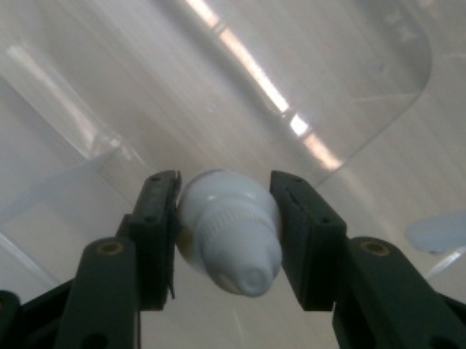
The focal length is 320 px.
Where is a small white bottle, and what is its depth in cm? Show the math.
Position in the image: (229, 211)
Opposite edges: (181, 233), (278, 233)
Size in pixels = 278 - 181 = 97 px
Physical size ~ 2.6 cm
Distance = focal length * physical size / size in pixels = 320 * 2.6 / 97 = 8.6 cm
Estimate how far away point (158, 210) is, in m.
0.081
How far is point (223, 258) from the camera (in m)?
0.072
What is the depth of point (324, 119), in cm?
17.4
